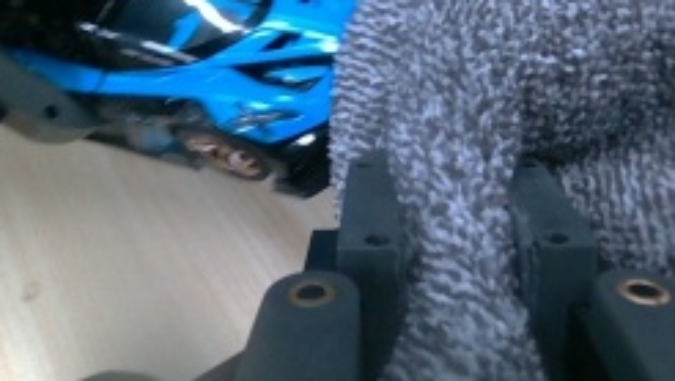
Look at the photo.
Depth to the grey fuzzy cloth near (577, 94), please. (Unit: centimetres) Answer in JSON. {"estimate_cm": 9.1}
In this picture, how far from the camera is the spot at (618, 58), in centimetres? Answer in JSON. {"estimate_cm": 8.8}
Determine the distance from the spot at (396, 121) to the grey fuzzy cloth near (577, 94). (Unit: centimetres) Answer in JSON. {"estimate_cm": 2.9}
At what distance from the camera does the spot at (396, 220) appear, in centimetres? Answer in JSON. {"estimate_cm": 8.0}
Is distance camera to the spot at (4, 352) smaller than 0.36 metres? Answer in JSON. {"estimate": true}
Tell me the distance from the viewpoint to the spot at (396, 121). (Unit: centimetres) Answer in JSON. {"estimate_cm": 9.5}
